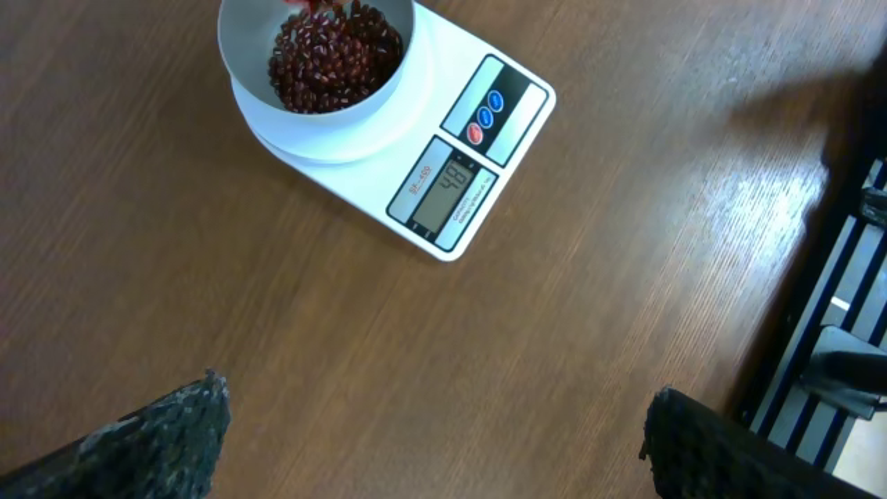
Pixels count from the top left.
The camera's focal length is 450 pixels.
range to the scale near 441,196 from gripper tips - 9.4 in.
